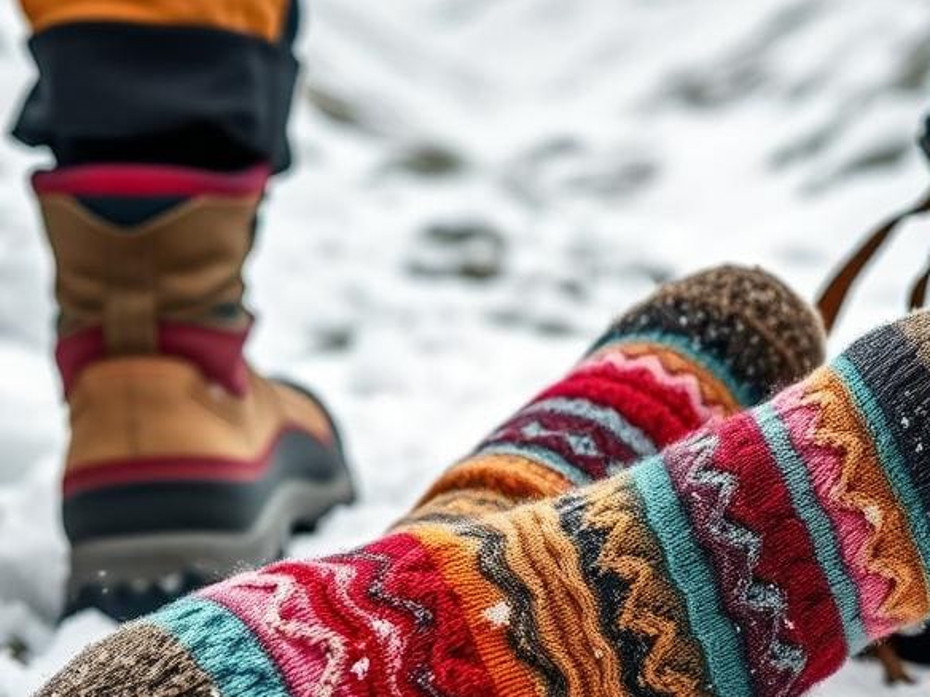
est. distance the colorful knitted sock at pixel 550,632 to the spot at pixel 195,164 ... 33 centimetres
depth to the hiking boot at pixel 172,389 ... 72 centimetres
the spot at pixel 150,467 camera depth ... 70 centimetres
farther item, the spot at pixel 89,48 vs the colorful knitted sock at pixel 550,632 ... The spot at pixel 89,48
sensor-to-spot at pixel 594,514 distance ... 52 centimetres
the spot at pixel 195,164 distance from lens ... 73 centimetres
